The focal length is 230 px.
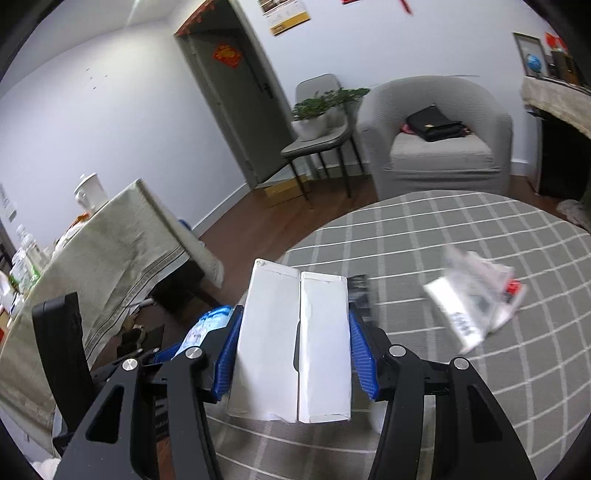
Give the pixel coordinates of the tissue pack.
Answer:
[211, 321]

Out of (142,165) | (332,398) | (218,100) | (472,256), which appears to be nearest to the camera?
(332,398)

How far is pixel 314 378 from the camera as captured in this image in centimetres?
8.8

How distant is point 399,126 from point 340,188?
2.161 ft

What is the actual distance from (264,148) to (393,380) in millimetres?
2706

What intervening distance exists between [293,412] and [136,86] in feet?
7.67

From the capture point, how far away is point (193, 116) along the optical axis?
176.0cm

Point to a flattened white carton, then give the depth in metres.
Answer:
(273, 351), 0.094 metres

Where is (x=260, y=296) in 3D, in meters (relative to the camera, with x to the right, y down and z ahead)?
(-0.016, 0.023, 0.107)

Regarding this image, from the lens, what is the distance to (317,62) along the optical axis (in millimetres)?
1175

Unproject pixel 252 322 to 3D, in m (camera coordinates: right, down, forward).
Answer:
(-0.020, 0.034, 0.099)

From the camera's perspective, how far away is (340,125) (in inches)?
51.32

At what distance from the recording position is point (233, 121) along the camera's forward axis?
6.809ft

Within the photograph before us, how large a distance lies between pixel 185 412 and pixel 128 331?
5.225ft

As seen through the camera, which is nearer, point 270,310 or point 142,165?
point 270,310

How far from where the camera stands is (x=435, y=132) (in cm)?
80.8

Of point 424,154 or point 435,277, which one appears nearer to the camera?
point 435,277

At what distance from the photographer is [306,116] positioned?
1.13m

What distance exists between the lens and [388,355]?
74 mm
